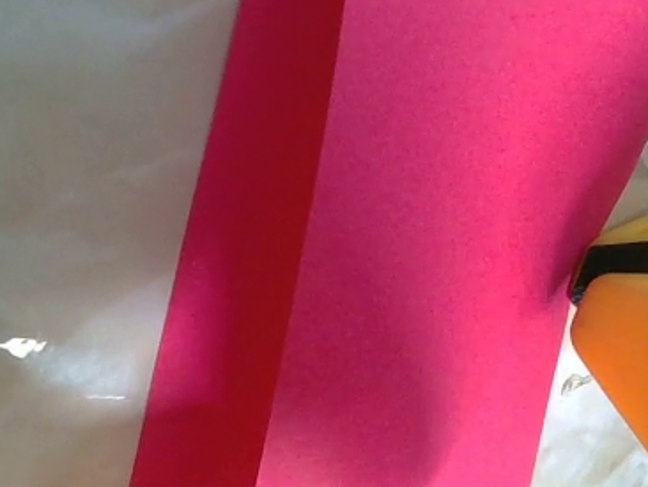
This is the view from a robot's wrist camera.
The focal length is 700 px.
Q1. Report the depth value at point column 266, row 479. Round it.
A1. 4 inches

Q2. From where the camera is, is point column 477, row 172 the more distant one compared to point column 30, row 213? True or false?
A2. True

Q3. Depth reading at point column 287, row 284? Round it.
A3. 3 inches

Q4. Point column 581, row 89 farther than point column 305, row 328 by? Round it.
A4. 1 inch

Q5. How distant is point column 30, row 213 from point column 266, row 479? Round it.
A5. 2 inches

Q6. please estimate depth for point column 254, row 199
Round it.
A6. 3 inches

